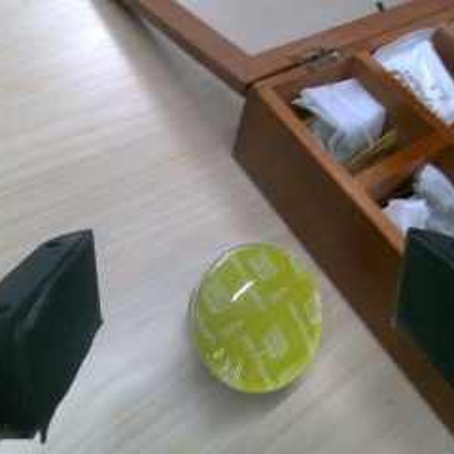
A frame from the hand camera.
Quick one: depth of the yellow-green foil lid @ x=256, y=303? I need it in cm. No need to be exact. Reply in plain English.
15 cm, roughly.
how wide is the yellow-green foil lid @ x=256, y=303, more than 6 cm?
No.
